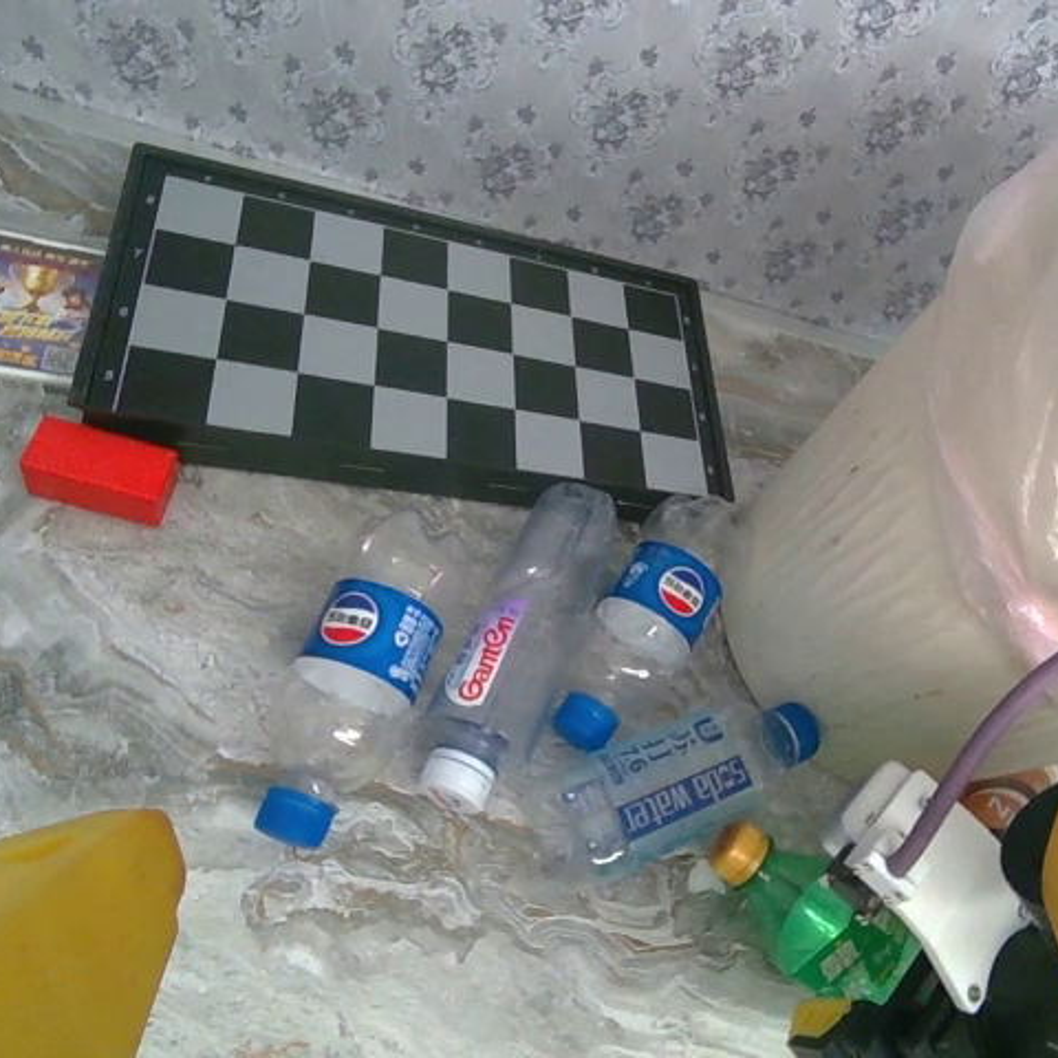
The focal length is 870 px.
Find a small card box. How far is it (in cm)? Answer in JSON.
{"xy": [18, 311], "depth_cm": 43.2}
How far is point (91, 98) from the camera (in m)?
0.543
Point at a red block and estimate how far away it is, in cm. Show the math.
Position in the image: (98, 472)
Endpoints: (89, 509), (110, 433)
Size in pixels = sqrt((110 - 89)^2 + (509 - 433)^2) = 79 px
Actual size ≈ 3.8 cm
Distance from the camera = focal length * actual size / size in pixels = 870 * 3.8 / 79 = 41.8 cm
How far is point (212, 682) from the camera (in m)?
0.405
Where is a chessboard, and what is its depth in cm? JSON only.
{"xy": [413, 329], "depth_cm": 49.4}
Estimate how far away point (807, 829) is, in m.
0.490
